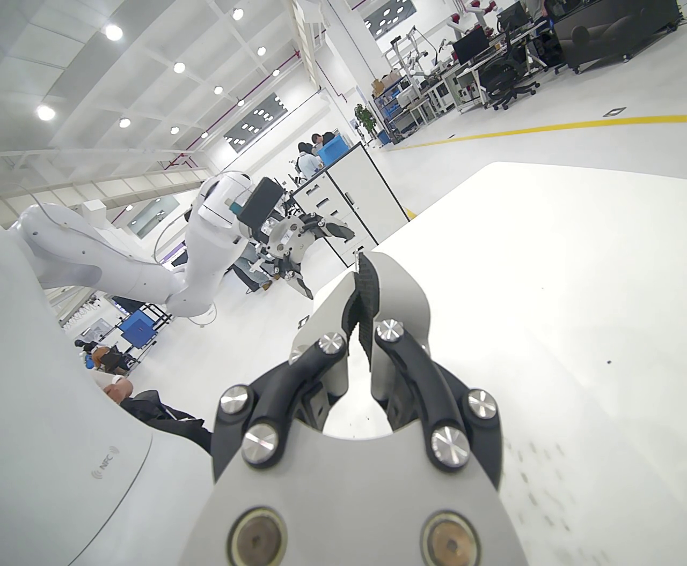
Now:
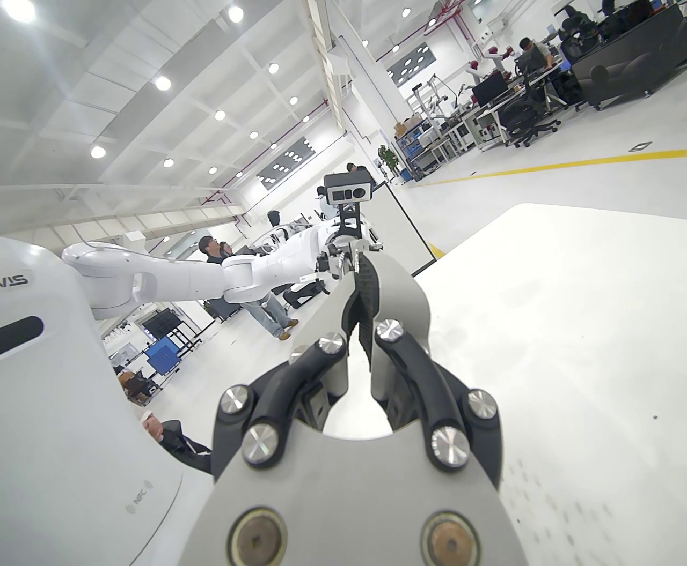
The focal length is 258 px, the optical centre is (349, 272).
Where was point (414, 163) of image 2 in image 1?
[392, 124]
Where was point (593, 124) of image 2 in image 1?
[572, 87]
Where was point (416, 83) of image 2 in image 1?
[395, 35]
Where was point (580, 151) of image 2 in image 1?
[556, 115]
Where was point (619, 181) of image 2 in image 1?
[590, 145]
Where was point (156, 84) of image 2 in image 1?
[106, 34]
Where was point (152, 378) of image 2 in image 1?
[129, 352]
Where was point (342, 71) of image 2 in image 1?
[315, 18]
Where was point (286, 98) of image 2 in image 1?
[253, 49]
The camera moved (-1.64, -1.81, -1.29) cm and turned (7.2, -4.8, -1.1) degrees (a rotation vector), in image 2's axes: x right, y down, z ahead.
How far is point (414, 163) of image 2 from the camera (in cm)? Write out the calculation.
Same point in image 1: (392, 124)
Lens distortion: small
Corrected for the turn = (392, 124) rotated by (-7.2, 4.8, 1.1) degrees = (414, 163)
Disparity in x = 414 - 414 = 0 px, too small to triangulate
Depth ≈ 659.6 cm
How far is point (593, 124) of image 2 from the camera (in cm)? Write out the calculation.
Same point in image 1: (572, 87)
Lens distortion: too large to triangulate
Depth ≈ 293.8 cm
